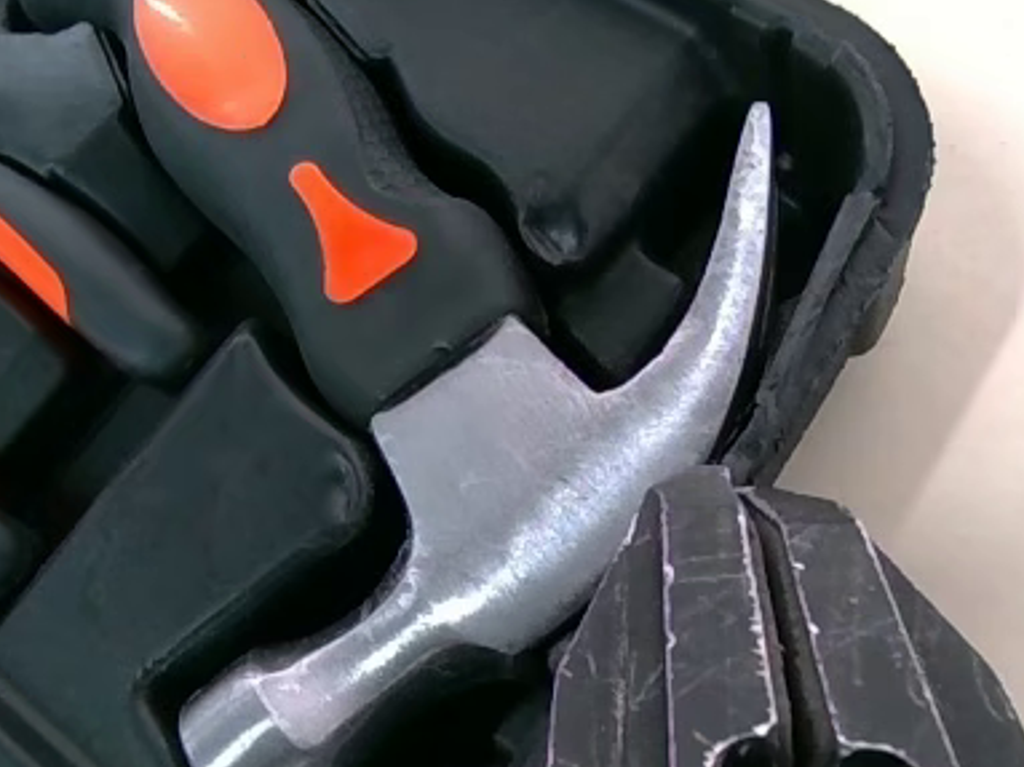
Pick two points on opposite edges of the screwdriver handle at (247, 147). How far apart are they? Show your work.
Physical span ≈ 2.8 cm
Edges: (188, 194), (354, 64)
Apparent span = √((354 − 188)² + (194 − 64)²) = 211 px
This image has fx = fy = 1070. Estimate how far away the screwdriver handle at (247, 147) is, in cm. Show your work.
Distance = focal length × physical span ÷ apparent span = 1070 × 2.8 ÷ 211 = 14.2 cm
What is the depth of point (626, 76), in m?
0.137
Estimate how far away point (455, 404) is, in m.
0.125
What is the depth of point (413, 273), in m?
0.132
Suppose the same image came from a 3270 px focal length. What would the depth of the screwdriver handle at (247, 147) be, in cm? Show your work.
Distance = focal length × physical span ÷ apparent span = 3270 × 2.8 ÷ 211 = 43.4 cm
